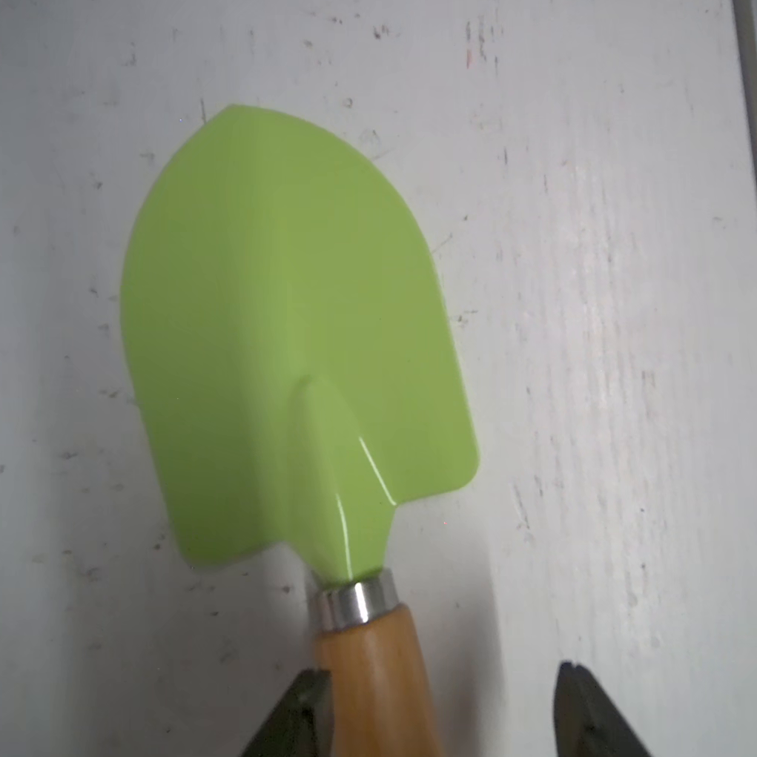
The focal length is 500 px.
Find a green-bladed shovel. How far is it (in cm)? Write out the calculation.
Location: (295, 318)
Edges: (172, 523), (476, 451)
Apparent size = sqrt((476 - 172)**2 + (523 - 451)**2) = 312 px
Physical size ~ 7.6 cm
Depth = focal length * physical size / apparent size = 500 * 7.6 / 312 = 12.2 cm
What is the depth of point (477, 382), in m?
0.13
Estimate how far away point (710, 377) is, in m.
0.13
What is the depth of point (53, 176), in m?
0.12
